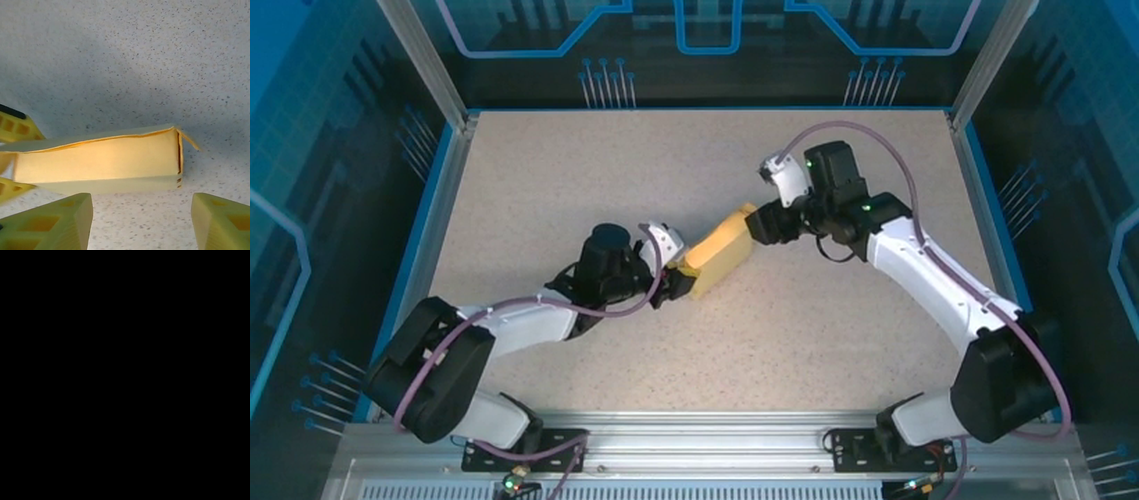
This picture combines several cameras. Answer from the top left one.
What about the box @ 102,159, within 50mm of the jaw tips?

No.

